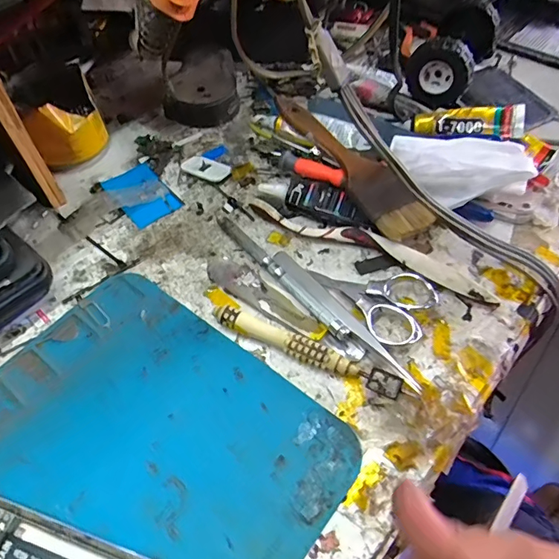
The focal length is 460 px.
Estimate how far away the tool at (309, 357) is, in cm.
26.7
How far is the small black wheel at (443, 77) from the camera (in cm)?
39.1
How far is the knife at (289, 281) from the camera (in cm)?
30.3
